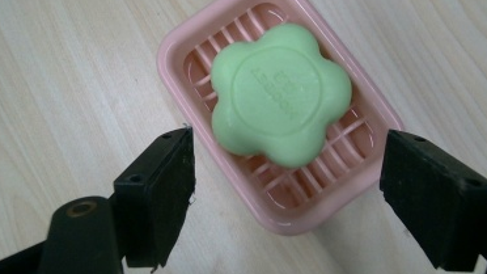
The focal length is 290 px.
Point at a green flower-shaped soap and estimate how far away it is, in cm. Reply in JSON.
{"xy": [282, 88], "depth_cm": 12.1}
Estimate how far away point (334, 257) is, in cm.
16.5
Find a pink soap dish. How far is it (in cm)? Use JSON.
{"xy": [292, 198], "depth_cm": 15.0}
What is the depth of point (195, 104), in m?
0.145
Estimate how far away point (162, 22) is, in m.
0.184
